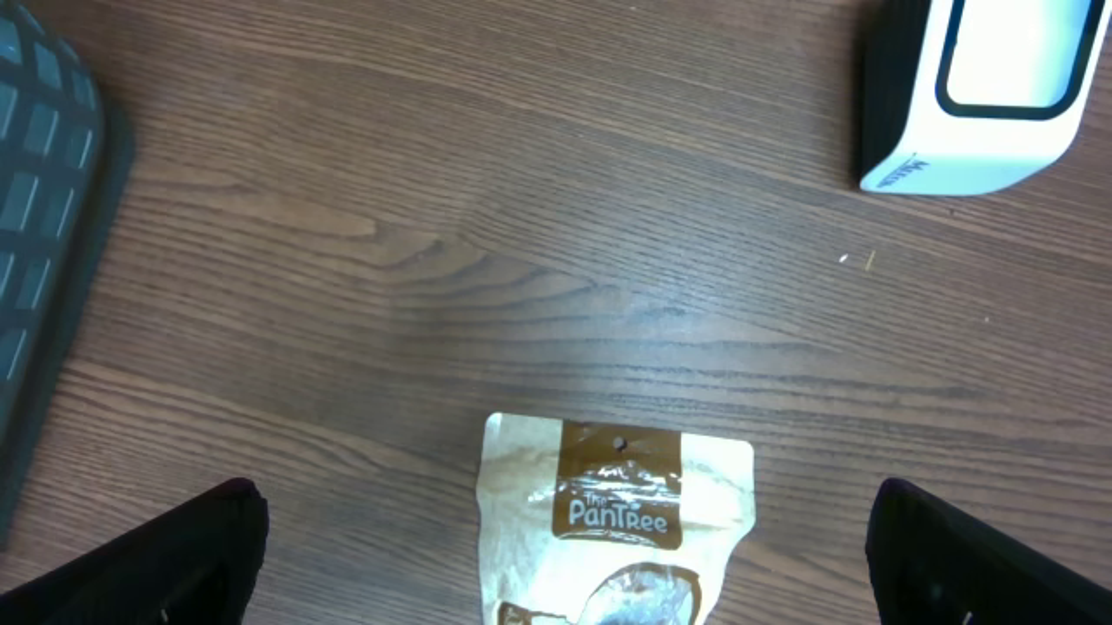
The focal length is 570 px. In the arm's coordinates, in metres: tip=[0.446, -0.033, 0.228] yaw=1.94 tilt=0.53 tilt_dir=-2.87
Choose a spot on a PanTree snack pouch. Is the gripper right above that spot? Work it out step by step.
PanTree snack pouch: at (619, 502)
Spot straight below the gripper: (533, 401)
Offset right in the picture: about 0.049 m
Offset up in the picture: about -0.054 m
Picture right, in the arm's axes = (cos(yaw), sin(yaw)) = (cos(1.94), sin(1.94)) = (-0.361, 0.933)
Picture up, in the arm's axes = (-sin(yaw), cos(yaw)) = (-0.933, -0.361)
Move = offset right * picture right + offset up * picture up = 0.049 * (-0.361, 0.933) + (-0.054) * (-0.933, -0.361) = (0.033, 0.065) m
Target = tip + move = (0.446, -0.033) + (0.033, 0.065) = (0.479, 0.032) m
Distance to move = sqrt(0.033^2 + 0.065^2) = 0.073 m
Lined up (within 0.02 m)? 0.073 >= 0.02, so no
